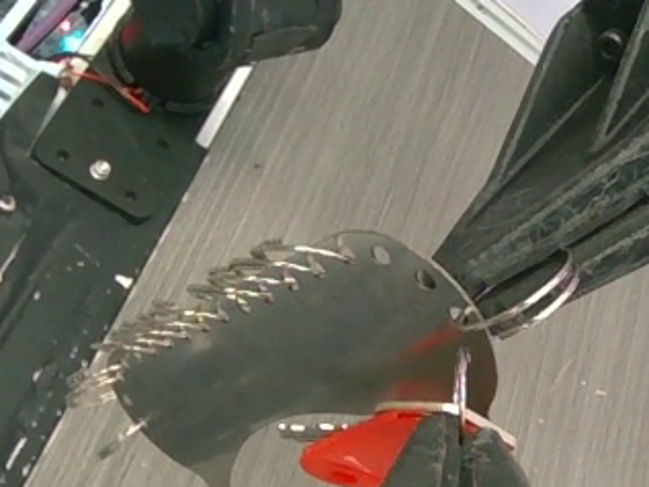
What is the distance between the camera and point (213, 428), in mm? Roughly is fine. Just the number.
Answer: 189
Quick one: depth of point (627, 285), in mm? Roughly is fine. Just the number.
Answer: 703
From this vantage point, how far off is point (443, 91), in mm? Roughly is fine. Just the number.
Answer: 682
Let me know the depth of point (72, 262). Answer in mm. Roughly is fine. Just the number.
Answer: 501
